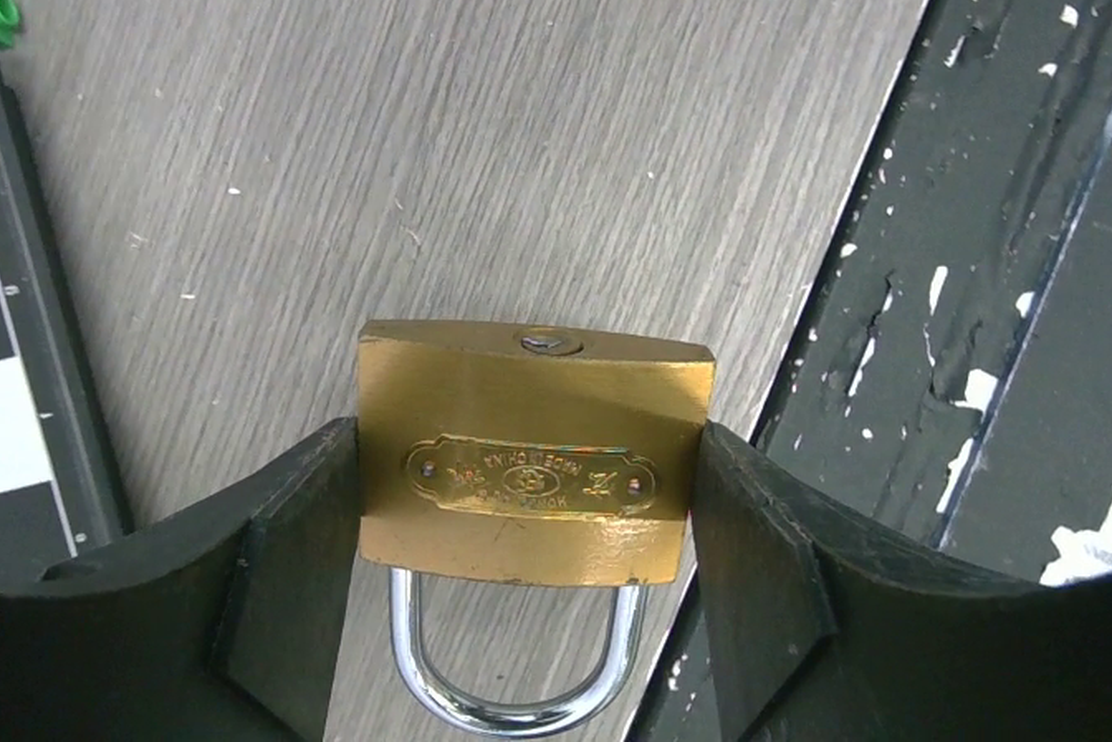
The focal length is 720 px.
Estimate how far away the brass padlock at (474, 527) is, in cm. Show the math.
True size: about 6.2 cm
Edge pixels: (363, 519), (680, 544)
Size in pixels = sqrt((680 - 363)^2 + (544 - 519)^2) = 318 px
Distance = focal length * true size / size in pixels = 720 * 6.2 / 318 = 14.0 cm
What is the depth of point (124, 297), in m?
0.21
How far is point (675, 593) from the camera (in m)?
0.22
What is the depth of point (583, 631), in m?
0.22
